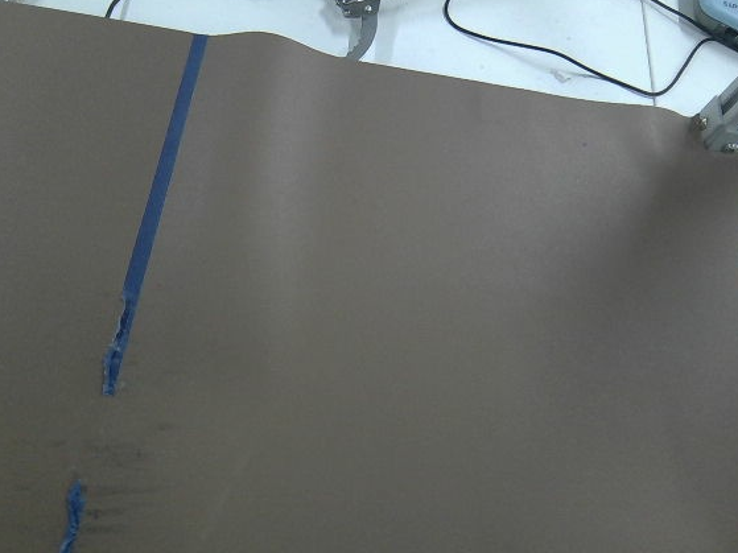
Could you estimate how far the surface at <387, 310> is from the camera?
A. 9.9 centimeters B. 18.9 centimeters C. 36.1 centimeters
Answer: C.
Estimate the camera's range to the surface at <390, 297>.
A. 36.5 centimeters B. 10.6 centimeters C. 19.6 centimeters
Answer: A.
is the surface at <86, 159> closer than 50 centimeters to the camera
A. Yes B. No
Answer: A.
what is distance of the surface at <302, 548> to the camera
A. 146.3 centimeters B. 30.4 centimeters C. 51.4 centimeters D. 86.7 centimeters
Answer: B.
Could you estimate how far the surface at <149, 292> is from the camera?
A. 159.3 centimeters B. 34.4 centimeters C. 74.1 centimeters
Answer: B.
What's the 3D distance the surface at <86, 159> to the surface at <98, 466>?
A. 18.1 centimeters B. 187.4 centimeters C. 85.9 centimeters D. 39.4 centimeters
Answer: A.
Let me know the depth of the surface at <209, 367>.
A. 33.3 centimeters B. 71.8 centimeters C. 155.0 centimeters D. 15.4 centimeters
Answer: A.
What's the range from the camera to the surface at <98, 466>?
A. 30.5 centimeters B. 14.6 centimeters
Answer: A.
